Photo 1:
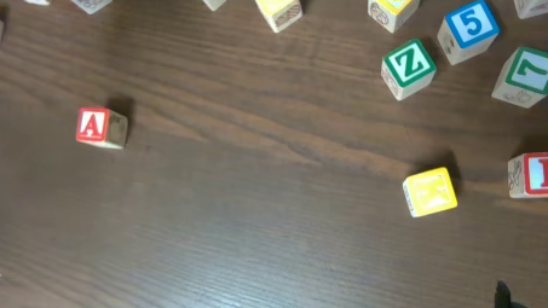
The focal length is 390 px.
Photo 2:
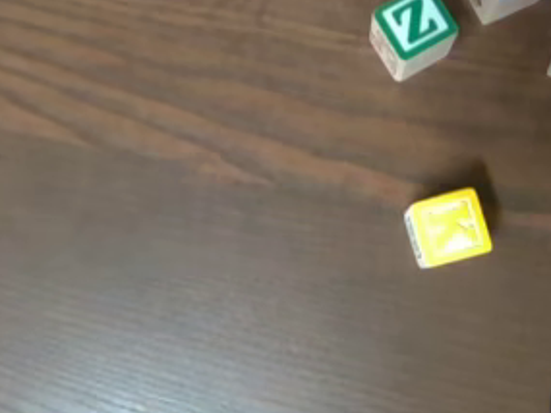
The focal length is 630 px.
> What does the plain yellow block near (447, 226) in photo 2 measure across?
about 0.035 m
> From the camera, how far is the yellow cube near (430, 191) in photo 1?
about 0.287 m
